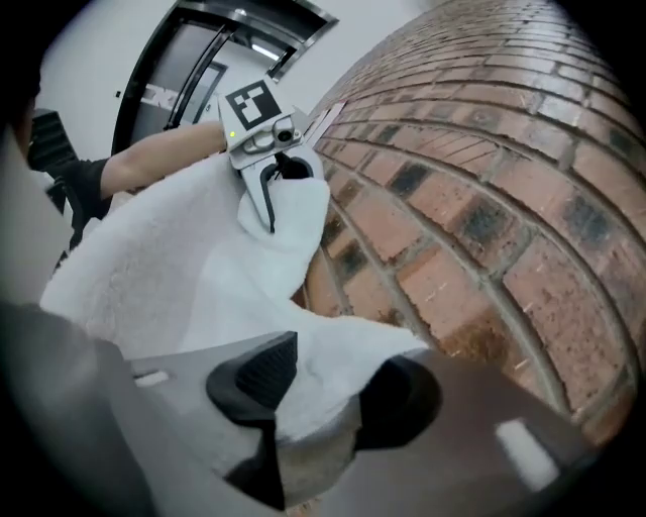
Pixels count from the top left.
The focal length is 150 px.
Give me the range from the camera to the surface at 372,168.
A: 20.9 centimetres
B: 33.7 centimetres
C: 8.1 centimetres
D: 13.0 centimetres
A
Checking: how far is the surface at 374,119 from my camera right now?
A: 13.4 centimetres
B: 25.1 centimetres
B
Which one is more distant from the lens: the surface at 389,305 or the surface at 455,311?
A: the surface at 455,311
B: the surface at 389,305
B
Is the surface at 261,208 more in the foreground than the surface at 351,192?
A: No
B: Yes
B
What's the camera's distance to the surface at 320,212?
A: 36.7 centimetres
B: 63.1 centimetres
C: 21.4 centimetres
C
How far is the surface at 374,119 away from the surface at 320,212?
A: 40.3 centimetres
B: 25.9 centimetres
B
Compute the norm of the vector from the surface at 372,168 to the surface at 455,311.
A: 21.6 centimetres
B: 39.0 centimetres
A
